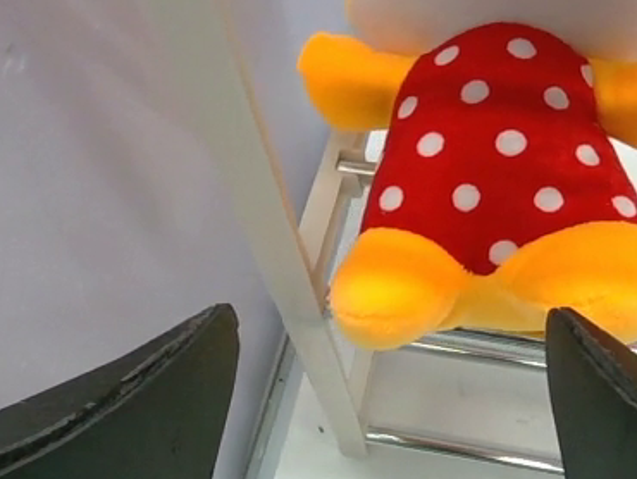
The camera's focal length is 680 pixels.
If the two vertical halves of the frame changed places, would the yellow-orange stuffed toy be found to the left of the centre line? yes
To slide the yellow-orange stuffed toy to the nearest side edge of the photo, which way should it move, left or right? right
